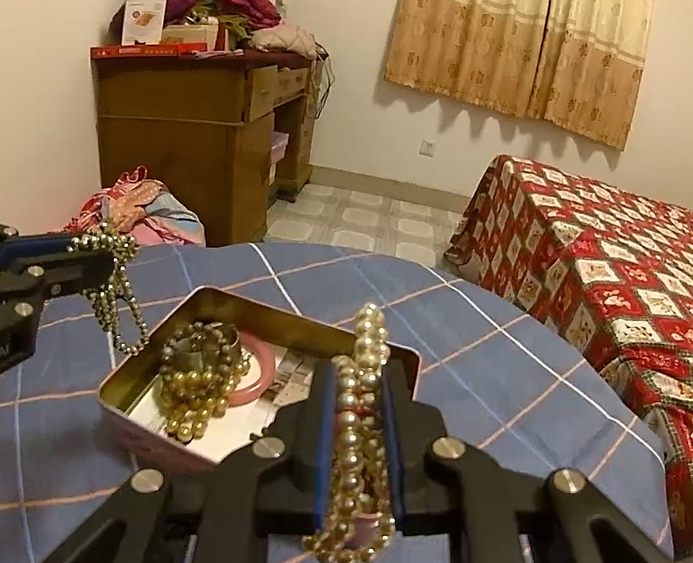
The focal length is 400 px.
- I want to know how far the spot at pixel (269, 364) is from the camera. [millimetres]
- approx. 320 mm
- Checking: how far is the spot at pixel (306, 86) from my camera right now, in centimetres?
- approx. 176.2 cm
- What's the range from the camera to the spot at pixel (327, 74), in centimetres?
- approx. 200.2 cm
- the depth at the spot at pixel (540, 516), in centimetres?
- approx. 6.1 cm
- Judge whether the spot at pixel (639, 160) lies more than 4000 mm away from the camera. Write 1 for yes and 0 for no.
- 0
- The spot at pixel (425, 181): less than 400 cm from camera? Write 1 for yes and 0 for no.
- 1
